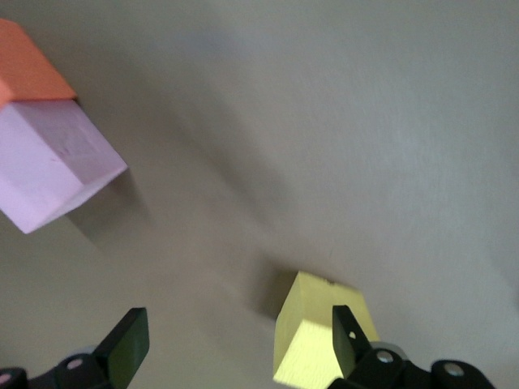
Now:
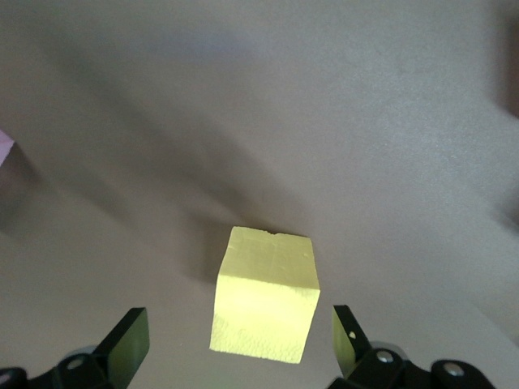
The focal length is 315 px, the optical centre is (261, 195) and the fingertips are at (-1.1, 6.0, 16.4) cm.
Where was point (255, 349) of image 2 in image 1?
[313, 384]
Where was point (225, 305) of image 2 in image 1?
[299, 345]
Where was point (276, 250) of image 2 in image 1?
[337, 300]
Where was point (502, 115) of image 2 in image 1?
out of view
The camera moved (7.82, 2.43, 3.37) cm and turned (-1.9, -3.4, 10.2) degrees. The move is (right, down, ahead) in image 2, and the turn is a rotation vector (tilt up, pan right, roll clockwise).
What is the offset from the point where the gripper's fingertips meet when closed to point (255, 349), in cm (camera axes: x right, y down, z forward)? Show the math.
In image 1: (313, 384)
Lens distortion: small
Corrected for the turn = (313, 384) rotated by (1.9, 3.4, -10.2) degrees = (363, 359)
Shift in x = 363 − 255 = 108 px
Pixels from centre = 363 − 261 = 102 px
Depth = (focal length × move right − pixels from centre × move ahead) / shift = (315 × 7.82 − 102 × 3.37) / 108 = (2463.3 − 343.74) / 108 = 2119.56 / 108 = 19.6 cm
Right of the camera = (x − centre x) × depth / focal length = (255 − 261) × 19.6 / 315 = -0.4 cm
Down from the camera = (y − centre y) × depth / focal length = (349 − 195) × 19.6 / 315 = 9.6 cm
Offset = (right, down, depth) − fingertips = (-0.4, 9.6, 19.6) − (-1.1, 6.0, 16.4) = (0.7, 3.6, 3.2) cm
Between the fingers? no
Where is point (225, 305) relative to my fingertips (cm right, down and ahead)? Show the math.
In image 1: (299, 345)
Lens distortion: small
Corrected for the turn = (299, 345) rotated by (1.9, 3.4, -10.2) degrees = (342, 323)
Shift in x = 342 − 225 = 117 px
Pixels from centre = 342 − 261 = 81 px
Depth = (focal length × move right − pixels from centre × move ahead) / shift = (315 × 7.82 − 81 × 3.37) / 117 = (2463.3 − 272.97) / 117 = 2190.33 / 117 = 18.7 cm
Right of the camera = (x − centre x) × depth / focal length = (225 − 261) × 18.7 / 315 = -2.1 cm
Down from the camera = (y − centre y) × depth / focal length = (305 − 195) × 18.7 / 315 = 6.5 cm
Offset = (right, down, depth) − fingertips = (-2.1, 6.5, 18.7) − (-1.1, 6.0, 16.4) = (-1.0, 0.5, 2.3) cm
Between the fingers? no
